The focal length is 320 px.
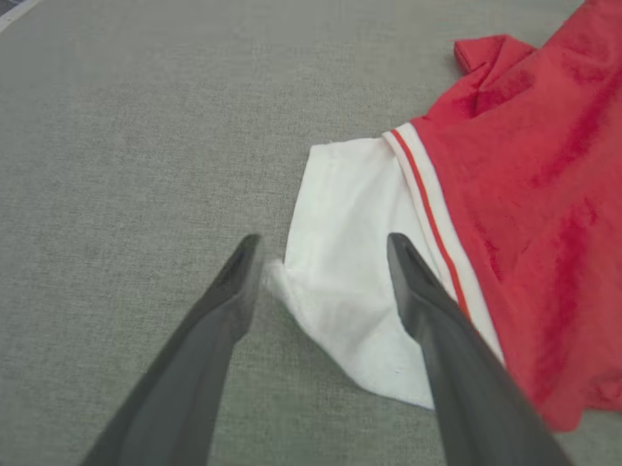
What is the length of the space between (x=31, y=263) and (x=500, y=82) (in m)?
0.28

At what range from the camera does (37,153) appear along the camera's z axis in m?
0.19

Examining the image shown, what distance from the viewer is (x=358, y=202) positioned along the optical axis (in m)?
0.17

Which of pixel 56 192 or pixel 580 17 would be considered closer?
pixel 56 192

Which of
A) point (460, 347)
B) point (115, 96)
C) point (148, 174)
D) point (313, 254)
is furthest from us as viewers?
point (115, 96)

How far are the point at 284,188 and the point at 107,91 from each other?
0.15 metres

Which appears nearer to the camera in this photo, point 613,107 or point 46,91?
point 613,107

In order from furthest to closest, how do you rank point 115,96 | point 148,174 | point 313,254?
point 115,96 → point 148,174 → point 313,254

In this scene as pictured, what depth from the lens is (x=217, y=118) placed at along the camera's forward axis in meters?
0.20

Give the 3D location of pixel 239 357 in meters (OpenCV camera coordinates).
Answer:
(-0.032, 0.056, 0.143)

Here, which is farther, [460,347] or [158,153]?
[158,153]

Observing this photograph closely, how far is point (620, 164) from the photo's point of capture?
0.17 m

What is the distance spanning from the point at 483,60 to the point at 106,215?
10.28 inches

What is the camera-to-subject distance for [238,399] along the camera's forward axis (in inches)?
5.39

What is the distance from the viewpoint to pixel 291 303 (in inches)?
5.86

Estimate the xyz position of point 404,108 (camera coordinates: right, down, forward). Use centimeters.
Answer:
(6.3, -8.5, 21.1)

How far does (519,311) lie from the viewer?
5.97 inches

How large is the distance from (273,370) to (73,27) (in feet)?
1.05

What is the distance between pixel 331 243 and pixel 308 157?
5.9cm

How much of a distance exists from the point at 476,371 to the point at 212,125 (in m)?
0.19

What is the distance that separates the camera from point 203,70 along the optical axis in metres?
0.22

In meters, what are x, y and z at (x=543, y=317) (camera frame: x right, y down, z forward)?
(0.113, 0.041, 0.152)

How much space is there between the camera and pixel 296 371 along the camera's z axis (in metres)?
0.14
